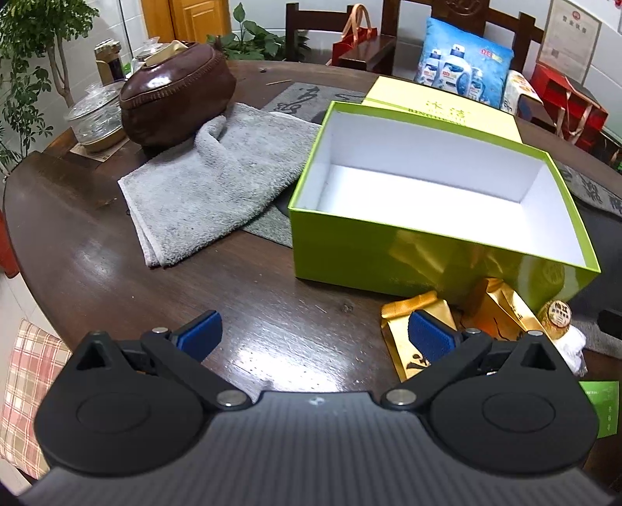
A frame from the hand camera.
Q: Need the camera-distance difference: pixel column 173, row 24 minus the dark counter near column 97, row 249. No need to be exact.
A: Pixel column 173, row 24 sits 56 in further back.
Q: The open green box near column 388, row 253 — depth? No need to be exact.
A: 9 in, roughly.
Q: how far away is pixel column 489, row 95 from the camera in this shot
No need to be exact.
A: Roughly 36 in from the viewpoint.
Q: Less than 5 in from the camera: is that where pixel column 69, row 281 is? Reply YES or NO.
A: NO.
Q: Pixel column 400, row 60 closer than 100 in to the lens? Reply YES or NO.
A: YES.
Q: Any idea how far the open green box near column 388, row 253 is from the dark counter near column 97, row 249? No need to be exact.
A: They're about 14 in apart.
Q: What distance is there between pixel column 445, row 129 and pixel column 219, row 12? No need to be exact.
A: Approximately 116 in.
